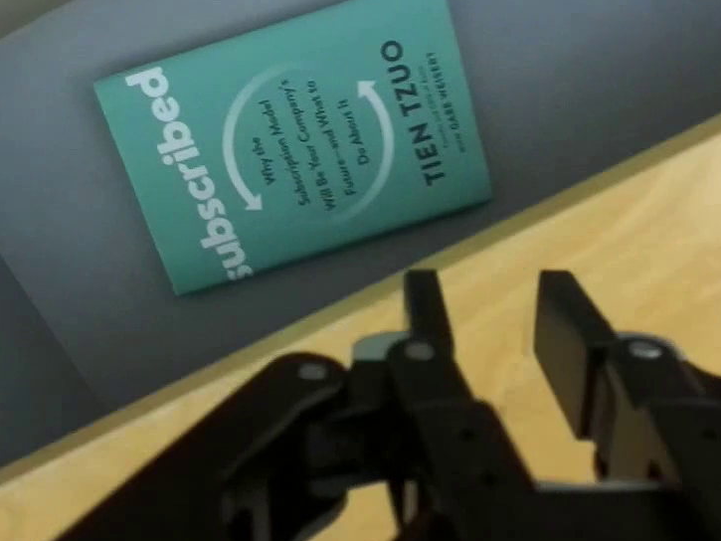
[request] Where in the image can you see the book?
[reply] column 293, row 135
[request] Of the two, point column 112, row 134 and point column 365, row 296, which is closest to the camera?
[reply] Point column 365, row 296
